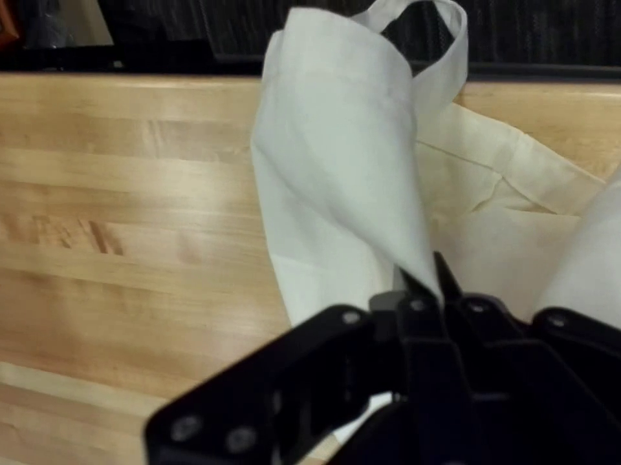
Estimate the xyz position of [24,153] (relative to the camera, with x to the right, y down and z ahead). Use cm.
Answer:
(-21.5, -6.0, 37.0)

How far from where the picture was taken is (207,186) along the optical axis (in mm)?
328

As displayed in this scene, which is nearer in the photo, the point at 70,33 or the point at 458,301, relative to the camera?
the point at 458,301

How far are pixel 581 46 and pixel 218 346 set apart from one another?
1.095m

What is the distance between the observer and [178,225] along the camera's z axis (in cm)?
34.8

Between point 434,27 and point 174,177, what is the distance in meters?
1.007

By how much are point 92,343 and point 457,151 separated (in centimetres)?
34.4

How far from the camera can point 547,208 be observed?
257 millimetres

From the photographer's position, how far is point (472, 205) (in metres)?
0.270

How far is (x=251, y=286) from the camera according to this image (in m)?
0.345

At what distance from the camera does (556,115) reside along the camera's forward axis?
241mm

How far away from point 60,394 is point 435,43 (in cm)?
107.3

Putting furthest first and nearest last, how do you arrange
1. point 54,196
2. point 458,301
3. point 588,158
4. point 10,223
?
point 10,223, point 54,196, point 588,158, point 458,301

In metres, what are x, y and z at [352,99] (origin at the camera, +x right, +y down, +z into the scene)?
(0.016, -0.048, 0.172)

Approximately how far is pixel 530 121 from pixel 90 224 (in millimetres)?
317

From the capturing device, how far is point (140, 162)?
0.339 m

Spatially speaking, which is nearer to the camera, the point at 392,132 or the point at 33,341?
the point at 392,132

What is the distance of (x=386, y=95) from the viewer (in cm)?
17.1

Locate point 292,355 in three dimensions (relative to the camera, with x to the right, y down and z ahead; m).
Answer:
(-0.004, 0.027, 0.103)

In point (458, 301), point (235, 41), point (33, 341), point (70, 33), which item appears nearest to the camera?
point (458, 301)

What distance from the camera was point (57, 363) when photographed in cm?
44.6

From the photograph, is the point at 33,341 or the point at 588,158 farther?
the point at 33,341

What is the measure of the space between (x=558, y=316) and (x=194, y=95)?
0.849ft
